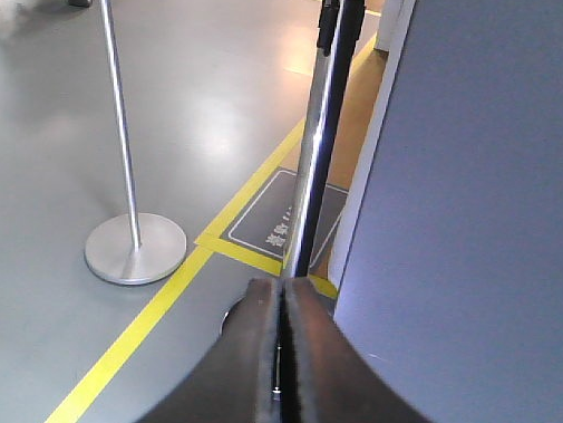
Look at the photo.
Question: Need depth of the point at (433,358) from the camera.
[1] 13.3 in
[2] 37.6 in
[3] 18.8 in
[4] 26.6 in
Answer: 4

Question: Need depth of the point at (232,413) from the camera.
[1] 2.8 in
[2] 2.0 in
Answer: 1

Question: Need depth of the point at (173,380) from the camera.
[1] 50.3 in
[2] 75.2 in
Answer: 1

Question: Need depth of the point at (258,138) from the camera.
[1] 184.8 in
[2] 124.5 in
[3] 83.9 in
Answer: 3

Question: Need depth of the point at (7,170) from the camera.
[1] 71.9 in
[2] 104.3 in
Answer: 1

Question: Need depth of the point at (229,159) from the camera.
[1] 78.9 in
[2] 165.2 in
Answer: 1

